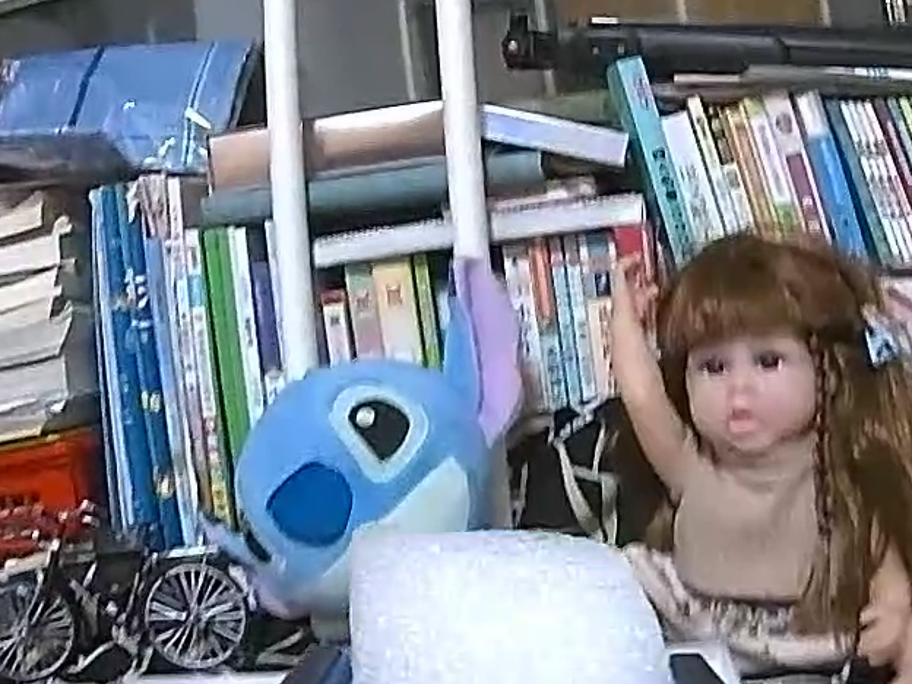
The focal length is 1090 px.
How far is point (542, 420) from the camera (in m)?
0.636
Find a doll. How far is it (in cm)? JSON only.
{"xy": [779, 412], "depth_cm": 51.1}
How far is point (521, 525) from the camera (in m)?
0.658
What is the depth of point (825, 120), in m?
0.651
